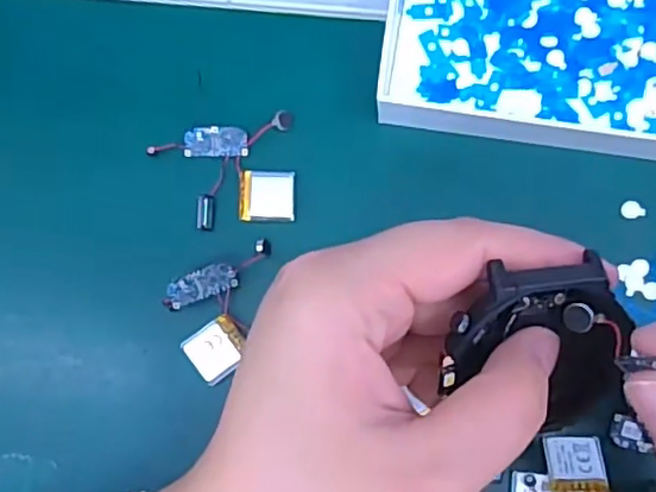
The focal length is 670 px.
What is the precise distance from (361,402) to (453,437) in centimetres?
2.2

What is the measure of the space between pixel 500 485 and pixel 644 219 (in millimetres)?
124

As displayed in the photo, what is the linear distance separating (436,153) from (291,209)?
2.63 inches

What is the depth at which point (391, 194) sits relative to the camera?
295 millimetres

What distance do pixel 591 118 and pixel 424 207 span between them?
77mm

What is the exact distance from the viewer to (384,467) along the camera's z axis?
14.7 centimetres

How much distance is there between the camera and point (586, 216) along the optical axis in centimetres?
28.4

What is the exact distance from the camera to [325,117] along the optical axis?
301 millimetres

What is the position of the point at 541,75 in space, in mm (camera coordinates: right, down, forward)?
(90, -70, 292)

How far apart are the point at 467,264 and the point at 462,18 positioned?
0.562ft

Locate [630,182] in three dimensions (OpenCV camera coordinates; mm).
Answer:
(125, -25, 281)

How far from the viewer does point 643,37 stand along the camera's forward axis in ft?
0.94

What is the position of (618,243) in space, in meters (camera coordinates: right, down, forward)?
(0.120, 0.000, 0.279)

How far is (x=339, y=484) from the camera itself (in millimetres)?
149

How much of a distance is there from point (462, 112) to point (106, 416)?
0.20 metres

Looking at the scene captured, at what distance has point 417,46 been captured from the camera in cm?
29.9

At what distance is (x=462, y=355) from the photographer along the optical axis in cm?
16.6

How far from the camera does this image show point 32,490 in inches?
10.86
